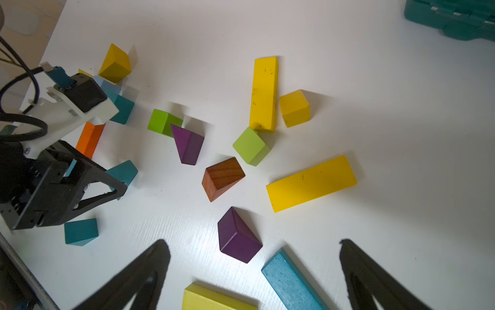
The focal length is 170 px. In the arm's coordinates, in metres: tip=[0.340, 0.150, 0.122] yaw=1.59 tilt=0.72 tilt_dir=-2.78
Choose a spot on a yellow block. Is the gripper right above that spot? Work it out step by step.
Yellow block: at (330, 177)
Spot straight below the gripper: (280, 219)
Gap right in the image ≈ 0.056 m
Gap up in the image ≈ 0.044 m
Image right, in the arm's axes = (cos(yaw), sin(yaw)) = (cos(1.59), sin(1.59)) = (-0.019, 1.000)
Image up, in the arm's axes = (-sin(yaw), cos(yaw)) = (-1.000, -0.019)
Move = gap right × image right + gap up × image up = 0.056 × (-0.019, 1.000) + 0.044 × (-1.000, -0.019) = (-0.045, 0.055) m
Goal = tip + move = (0.340, 0.150) + (-0.045, 0.055) = (0.295, 0.205) m
Length of the move = √((-0.045)² + 0.055²) = 0.071 m
Lined up (within 0.02 m)? 0.071 ≥ 0.02, so no
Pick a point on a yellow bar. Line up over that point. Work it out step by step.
Yellow bar: at (201, 298)
Spot straight below the gripper: (280, 219)
Gap right in the image ≈ -0.091 m
Gap up in the image ≈ -0.084 m
Image right, in the arm's axes = (cos(yaw), sin(yaw)) = (cos(1.59), sin(1.59)) = (-0.019, 1.000)
Image up, in the arm's axes = (-sin(yaw), cos(yaw)) = (-1.000, -0.019)
Move = gap right × image right + gap up × image up = -0.091 × (-0.019, 1.000) + (-0.084) × (-1.000, -0.019) = (0.086, -0.089) m
Goal = tip + move = (0.340, 0.150) + (0.086, -0.089) = (0.426, 0.061) m
Length of the move = √(0.086² + (-0.089)²) = 0.124 m
Lined up before the move (within 0.02 m)? 0.124 ≥ 0.02, so no
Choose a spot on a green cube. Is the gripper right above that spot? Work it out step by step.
Green cube: at (250, 145)
Spot straight below the gripper: (280, 219)
Gap right in the image ≈ -0.028 m
Gap up in the image ≈ 0.077 m
Image right, in the arm's axes = (cos(yaw), sin(yaw)) = (cos(1.59), sin(1.59)) = (-0.019, 1.000)
Image up, in the arm's axes = (-sin(yaw), cos(yaw)) = (-1.000, -0.019)
Move = gap right × image right + gap up × image up = -0.028 × (-0.019, 1.000) + 0.077 × (-1.000, -0.019) = (-0.076, -0.029) m
Goal = tip + move = (0.340, 0.150) + (-0.076, -0.029) = (0.264, 0.121) m
Length of the move = √((-0.076)² + (-0.029)²) = 0.081 m
Lined up (within 0.02 m)? 0.081 ≥ 0.02, so no
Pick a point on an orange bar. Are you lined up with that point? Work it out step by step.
Orange bar: at (91, 131)
Spot straight below the gripper: (280, 219)
Gap right in the image ≈ -0.333 m
Gap up in the image ≈ 0.125 m
Image right, in the arm's axes = (cos(yaw), sin(yaw)) = (cos(1.59), sin(1.59)) = (-0.019, 1.000)
Image up, in the arm's axes = (-sin(yaw), cos(yaw)) = (-1.000, -0.019)
Move = gap right × image right + gap up × image up = -0.333 × (-0.019, 1.000) + 0.125 × (-1.000, -0.019) = (-0.119, -0.335) m
Goal = tip + move = (0.340, 0.150) + (-0.119, -0.335) = (0.221, -0.185) m
Length of the move = √((-0.119)² + (-0.335)²) = 0.356 m
Lined up (within 0.02 m)? 0.356 ≥ 0.02, so no
